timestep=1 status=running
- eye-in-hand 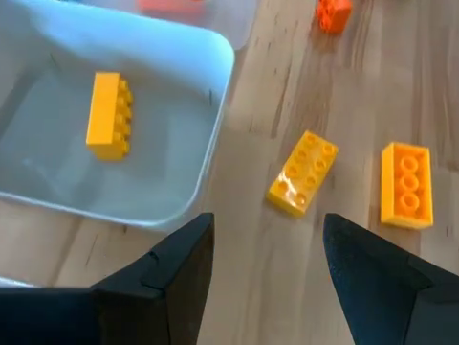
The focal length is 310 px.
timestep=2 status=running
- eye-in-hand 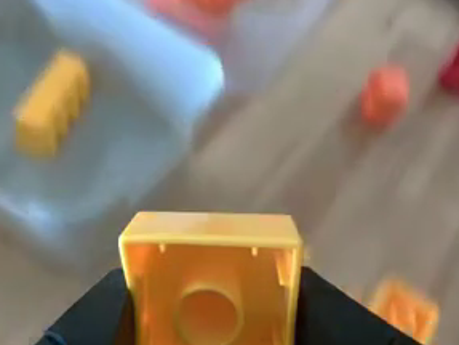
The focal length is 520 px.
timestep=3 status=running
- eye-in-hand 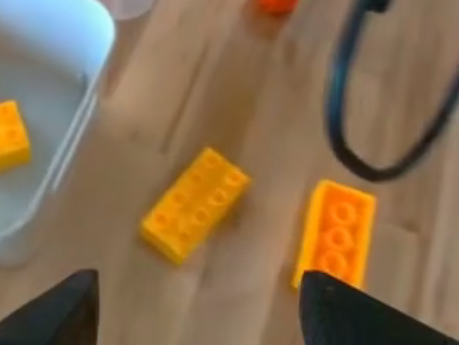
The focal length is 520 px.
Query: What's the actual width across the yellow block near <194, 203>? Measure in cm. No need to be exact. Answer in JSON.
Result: {"value_cm": 4}
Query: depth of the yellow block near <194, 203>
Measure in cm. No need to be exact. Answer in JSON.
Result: {"value_cm": 29}
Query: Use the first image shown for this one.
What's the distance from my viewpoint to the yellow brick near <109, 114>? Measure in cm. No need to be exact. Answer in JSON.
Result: {"value_cm": 24}
